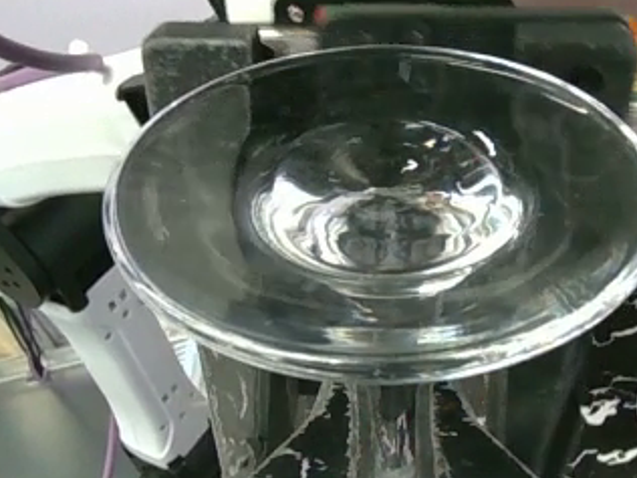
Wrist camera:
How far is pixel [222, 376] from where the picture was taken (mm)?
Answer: The camera sees pixel [222, 376] at a depth of 155 millimeters.
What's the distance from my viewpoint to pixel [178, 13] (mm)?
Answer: Along the camera's viewing axis, pixel [178, 13] is 793 millimeters out.
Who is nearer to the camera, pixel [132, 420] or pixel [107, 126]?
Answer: Depth-wise, of pixel [132, 420] and pixel [107, 126], the nearer is pixel [107, 126].
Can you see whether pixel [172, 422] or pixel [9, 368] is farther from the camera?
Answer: Given pixel [172, 422] and pixel [9, 368], the farther one from the lens is pixel [9, 368].
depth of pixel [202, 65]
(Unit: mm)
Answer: The z-distance from the camera to pixel [202, 65] is 152 millimeters.
